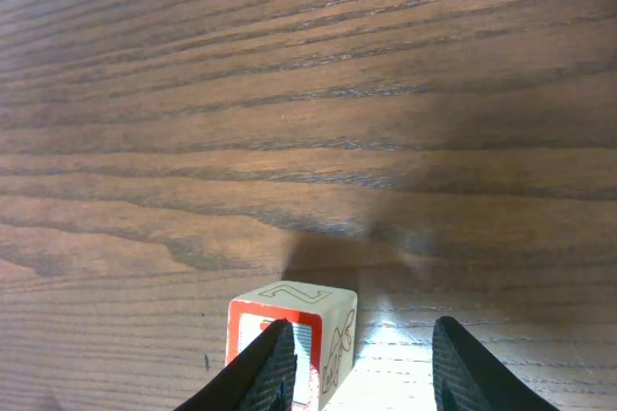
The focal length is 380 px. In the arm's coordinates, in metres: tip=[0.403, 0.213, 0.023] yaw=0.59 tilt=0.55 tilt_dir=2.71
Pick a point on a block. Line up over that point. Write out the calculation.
Block: at (320, 308)
Where the gripper would land: (390, 317)
Error right in the image: about -0.013 m
Error up in the image: about 0.008 m
Image right, in the arm's axes = (cos(yaw), sin(yaw)) = (cos(0.59), sin(0.59)) = (0.831, 0.556)
Image up, in the arm's axes = (-sin(yaw), cos(yaw)) = (-0.556, 0.831)
Move = error right * image right + error up * image up = -0.013 * (0.831, 0.556) + 0.008 * (-0.556, 0.831) = (-0.015, -0.001) m
Goal = tip + move = (0.403, 0.213) + (-0.015, -0.001) = (0.388, 0.212) m
Distance to move = sqrt((-0.015)^2 + (-0.001)^2) = 0.015 m
Already lined up (within 0.02 m)? 0.015 < 0.02, so yes
